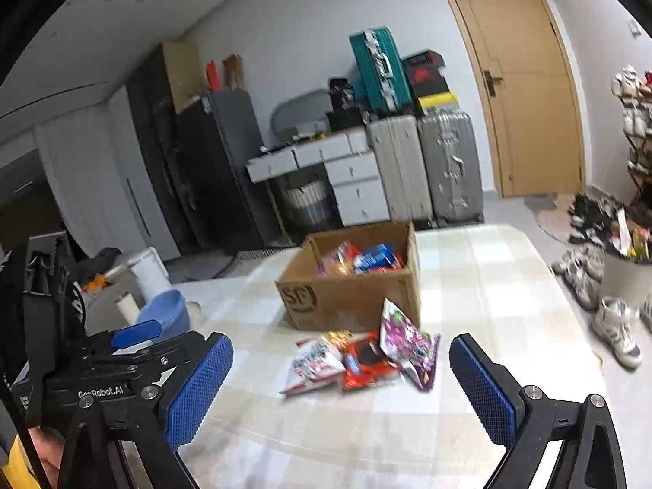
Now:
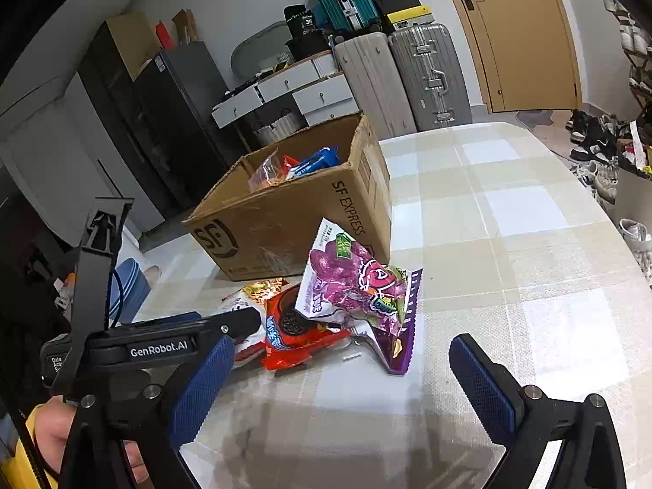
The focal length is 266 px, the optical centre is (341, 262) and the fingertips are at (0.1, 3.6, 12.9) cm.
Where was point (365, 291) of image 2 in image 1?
[412, 343]
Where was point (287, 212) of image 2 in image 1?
[361, 291]
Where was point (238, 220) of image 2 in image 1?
[323, 289]
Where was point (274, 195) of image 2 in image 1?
[357, 279]
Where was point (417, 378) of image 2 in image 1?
[438, 396]
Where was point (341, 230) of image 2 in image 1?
[395, 306]
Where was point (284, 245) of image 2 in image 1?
[351, 311]
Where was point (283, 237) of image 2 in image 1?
[353, 306]
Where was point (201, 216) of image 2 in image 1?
[294, 281]
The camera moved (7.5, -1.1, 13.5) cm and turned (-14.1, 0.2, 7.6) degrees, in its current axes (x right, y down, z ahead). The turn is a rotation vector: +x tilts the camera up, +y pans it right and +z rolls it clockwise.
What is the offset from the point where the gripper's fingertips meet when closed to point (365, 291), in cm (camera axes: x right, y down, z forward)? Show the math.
Match in image 1: (412, 343)
Lens distortion: too large to triangulate
Depth by eye ≈ 18.4 cm
Right of the camera = (x - centre x) * depth / focal length = (365 - 341) * 18.4 / 266 = 1.7 cm
Down from the camera = (y - centre y) * depth / focal length = (291 - 262) * 18.4 / 266 = 2.0 cm
Offset = (right, down, depth) - fingertips = (1.7, 2.0, 18.4) - (0.1, 3.6, 12.9) = (1.6, -1.6, 5.5) cm
Would the fingertips close on that exact spot? no
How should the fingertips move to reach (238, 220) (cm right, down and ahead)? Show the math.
Match in image 1: (323, 289)
Lens distortion: too large to triangulate
Depth by eye ≈ 24.6 cm
Right of the camera ≈ -10.2 cm
Down from the camera ≈ -4.1 cm
Offset = (right, down, depth) - fingertips = (-10.2, -4.1, 24.6) - (0.1, 3.6, 12.9) = (-10.3, -7.7, 11.7) cm
Would the fingertips close on that exact spot? no
